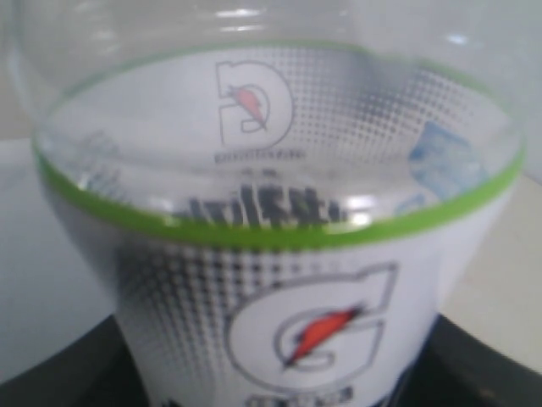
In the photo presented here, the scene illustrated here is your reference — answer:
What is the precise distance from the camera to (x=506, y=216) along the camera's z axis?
321mm

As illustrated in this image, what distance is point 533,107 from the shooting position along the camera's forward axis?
13.66 inches

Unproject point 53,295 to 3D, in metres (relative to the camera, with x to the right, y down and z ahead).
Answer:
(-0.107, 0.053, 0.208)

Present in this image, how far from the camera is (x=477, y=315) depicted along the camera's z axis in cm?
23.6

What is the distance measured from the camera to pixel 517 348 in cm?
22.0

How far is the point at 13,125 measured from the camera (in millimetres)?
336

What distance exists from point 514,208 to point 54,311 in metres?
0.324

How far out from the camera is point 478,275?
0.864ft

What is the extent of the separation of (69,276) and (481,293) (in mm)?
233

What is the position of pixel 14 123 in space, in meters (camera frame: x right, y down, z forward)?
(-0.205, -0.052, 0.339)

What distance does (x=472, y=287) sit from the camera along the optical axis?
254 millimetres

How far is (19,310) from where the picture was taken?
0.648ft

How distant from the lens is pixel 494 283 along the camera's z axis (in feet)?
0.850

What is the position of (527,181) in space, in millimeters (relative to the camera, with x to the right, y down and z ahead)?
(223, -5, 366)
